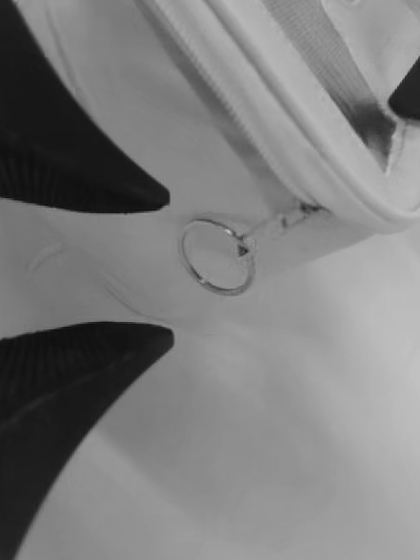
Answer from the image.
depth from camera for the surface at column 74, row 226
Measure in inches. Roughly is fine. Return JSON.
{"value_in": 7}
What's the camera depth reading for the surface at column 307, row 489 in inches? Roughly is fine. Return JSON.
{"value_in": 8}
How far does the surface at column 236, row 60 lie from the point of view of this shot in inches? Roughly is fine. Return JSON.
{"value_in": 4}
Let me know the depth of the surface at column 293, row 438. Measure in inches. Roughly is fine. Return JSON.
{"value_in": 8}
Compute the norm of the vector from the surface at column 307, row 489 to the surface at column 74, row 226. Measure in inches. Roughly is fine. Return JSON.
{"value_in": 6}
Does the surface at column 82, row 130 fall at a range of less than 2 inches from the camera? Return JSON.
{"value": false}
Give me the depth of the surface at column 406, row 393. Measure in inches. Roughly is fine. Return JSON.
{"value_in": 10}
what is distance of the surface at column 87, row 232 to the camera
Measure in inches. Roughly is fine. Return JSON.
{"value_in": 7}
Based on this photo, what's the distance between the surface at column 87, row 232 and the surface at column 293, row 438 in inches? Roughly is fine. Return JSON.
{"value_in": 5}
